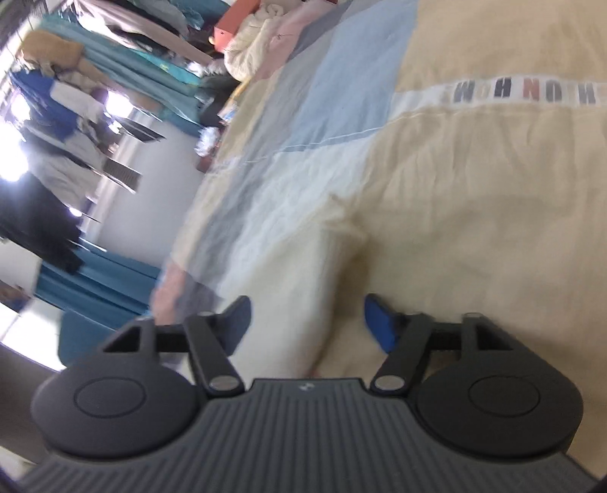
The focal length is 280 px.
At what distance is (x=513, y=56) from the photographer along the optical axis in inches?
4.53

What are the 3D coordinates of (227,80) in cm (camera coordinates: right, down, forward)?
(-47.7, -90.8, 142.1)

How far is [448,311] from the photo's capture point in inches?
4.31

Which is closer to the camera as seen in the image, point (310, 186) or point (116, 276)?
point (310, 186)

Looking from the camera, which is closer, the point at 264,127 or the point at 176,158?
the point at 264,127

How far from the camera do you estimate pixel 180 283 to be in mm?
413

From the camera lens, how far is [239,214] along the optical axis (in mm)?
332

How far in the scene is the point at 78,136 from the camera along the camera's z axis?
1030 millimetres

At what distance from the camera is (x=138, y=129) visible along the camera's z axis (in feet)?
3.640

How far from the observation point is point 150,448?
3.3 centimetres

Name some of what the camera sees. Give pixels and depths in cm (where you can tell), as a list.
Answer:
- patchwork quilt (474,170): 12.2 cm
- sweater (304,288)

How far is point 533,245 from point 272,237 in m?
0.201

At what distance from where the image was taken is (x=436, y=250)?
0.126 meters

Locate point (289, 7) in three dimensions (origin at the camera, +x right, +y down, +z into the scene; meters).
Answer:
(-0.106, -1.241, 1.158)

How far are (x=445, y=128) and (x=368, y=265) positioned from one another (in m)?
0.094

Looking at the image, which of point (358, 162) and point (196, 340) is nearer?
point (196, 340)

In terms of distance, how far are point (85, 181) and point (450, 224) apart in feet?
5.350

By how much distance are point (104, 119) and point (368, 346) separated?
1.404m
